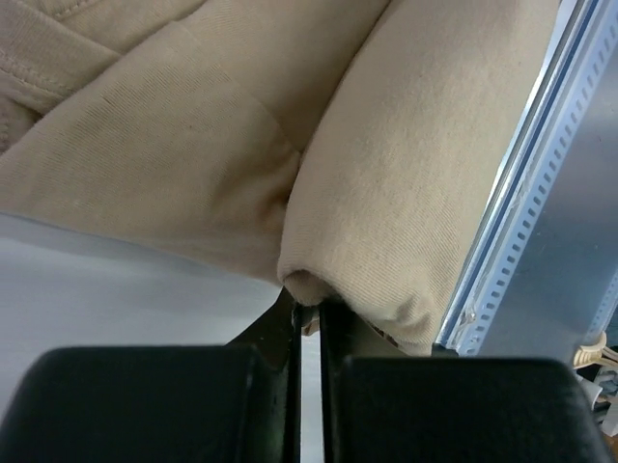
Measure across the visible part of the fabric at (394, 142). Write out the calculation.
Actual size ~ 6.8 cm
Endpoints: (324, 115), (492, 181)
Size in the image = sqrt((492 - 324)**2 + (181 - 115)**2) = 180 px
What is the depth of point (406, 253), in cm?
11.3
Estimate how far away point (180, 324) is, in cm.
16.1
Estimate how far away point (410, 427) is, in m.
0.030
